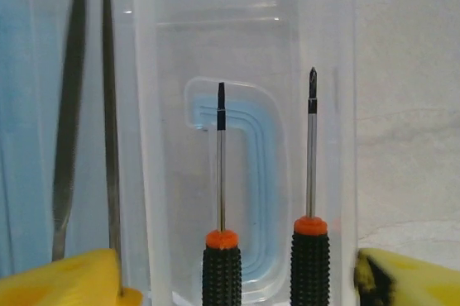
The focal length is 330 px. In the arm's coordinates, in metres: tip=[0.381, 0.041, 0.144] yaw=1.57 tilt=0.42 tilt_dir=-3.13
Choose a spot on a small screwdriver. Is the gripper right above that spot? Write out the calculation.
Small screwdriver: pixel (310, 246)
Going straight down, the gripper lands at: (235, 247)
Gap right in the image: about 0.025 m
Gap up in the image: about 0.000 m
Image right, in the arm's axes = (cos(yaw), sin(yaw)) = (cos(1.57), sin(1.57)) = (0.001, 1.000)
Image up, in the arm's axes = (-sin(yaw), cos(yaw)) = (-1.000, 0.001)
Move = gap right * image right + gap up * image up = 0.025 * (0.001, 1.000) + 0.000 * (-1.000, 0.001) = (0.000, 0.025) m
Target = tip + move = (0.381, 0.041) + (0.000, 0.025) = (0.381, 0.066) m
Distance to move = sqrt(0.000^2 + 0.025^2) = 0.025 m
Lined up (within 0.02 m)? 0.025 >= 0.02, so no
